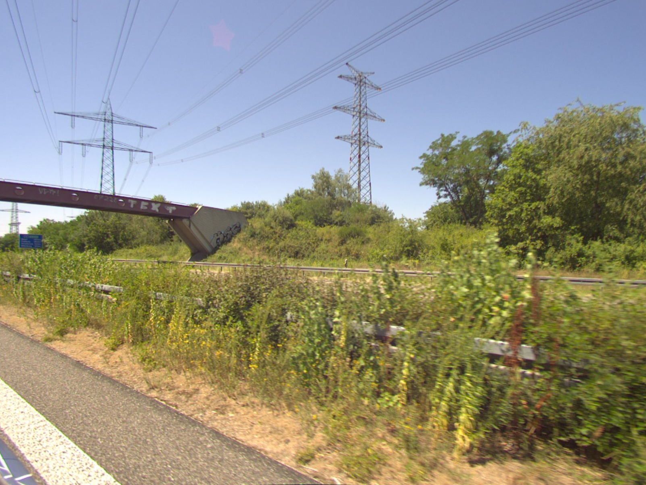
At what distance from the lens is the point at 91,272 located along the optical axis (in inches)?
310

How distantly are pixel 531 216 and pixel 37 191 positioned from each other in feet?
123

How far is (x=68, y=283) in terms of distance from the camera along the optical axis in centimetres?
889

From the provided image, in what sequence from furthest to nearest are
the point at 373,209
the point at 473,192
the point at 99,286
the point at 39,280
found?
the point at 373,209, the point at 473,192, the point at 39,280, the point at 99,286

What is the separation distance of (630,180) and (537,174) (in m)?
5.15

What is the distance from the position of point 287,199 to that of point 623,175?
191 feet

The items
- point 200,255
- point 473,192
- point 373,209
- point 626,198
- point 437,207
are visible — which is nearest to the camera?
point 626,198

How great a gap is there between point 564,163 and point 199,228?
34.0 m

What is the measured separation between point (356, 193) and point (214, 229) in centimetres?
3495

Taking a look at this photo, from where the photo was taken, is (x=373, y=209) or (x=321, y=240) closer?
(x=321, y=240)

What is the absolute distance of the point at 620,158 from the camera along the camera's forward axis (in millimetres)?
23468

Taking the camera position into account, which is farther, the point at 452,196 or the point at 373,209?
the point at 373,209

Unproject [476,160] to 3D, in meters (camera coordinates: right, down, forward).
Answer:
(14.89, -7.74, 39.55)

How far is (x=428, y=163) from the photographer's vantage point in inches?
1695

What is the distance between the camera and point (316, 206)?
59334 mm

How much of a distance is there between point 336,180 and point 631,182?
53.2 m

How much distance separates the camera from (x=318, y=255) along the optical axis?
38876mm

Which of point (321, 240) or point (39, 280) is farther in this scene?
point (321, 240)

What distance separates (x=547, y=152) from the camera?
29.2m

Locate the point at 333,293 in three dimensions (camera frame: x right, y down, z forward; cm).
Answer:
(42, 201, 1647)

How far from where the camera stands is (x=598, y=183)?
26.2 metres

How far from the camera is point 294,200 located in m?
69.6

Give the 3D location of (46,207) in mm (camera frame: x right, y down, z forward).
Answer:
(-24962, -3082, 35539)
